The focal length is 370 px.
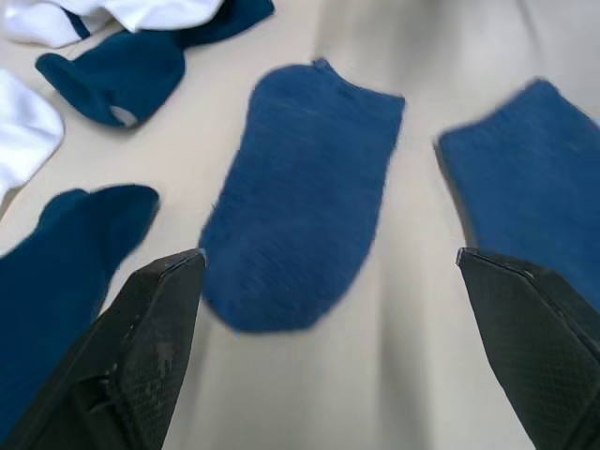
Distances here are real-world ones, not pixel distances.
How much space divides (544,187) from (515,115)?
48 millimetres

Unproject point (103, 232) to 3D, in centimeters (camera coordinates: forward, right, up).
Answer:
(16.8, -8.9, -0.4)

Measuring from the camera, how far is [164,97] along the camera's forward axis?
0.772 ft

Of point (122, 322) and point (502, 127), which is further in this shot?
point (502, 127)

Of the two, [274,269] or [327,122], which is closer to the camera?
[274,269]

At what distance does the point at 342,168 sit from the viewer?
18.7 cm

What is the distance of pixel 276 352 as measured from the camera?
145 millimetres

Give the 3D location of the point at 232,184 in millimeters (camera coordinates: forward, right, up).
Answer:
(191, -35, 20)

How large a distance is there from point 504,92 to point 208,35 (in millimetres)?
200

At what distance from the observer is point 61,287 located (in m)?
0.150

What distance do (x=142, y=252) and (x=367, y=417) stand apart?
4.80 inches

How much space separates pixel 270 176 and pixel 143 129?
0.305ft

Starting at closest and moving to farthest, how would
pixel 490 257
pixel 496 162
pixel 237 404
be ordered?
pixel 490 257
pixel 237 404
pixel 496 162

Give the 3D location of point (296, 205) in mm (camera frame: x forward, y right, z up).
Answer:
(175, -2, 9)

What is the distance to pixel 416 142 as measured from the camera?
0.665ft

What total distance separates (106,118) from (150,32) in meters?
0.080

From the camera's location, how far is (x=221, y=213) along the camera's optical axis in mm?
182

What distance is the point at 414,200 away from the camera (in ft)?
0.597

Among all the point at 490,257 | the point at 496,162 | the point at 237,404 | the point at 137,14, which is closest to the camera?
the point at 490,257

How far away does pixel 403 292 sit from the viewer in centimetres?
15.6

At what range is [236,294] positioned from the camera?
15.3 centimetres

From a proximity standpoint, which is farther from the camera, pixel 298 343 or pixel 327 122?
pixel 327 122

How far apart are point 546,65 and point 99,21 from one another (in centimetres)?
31.1
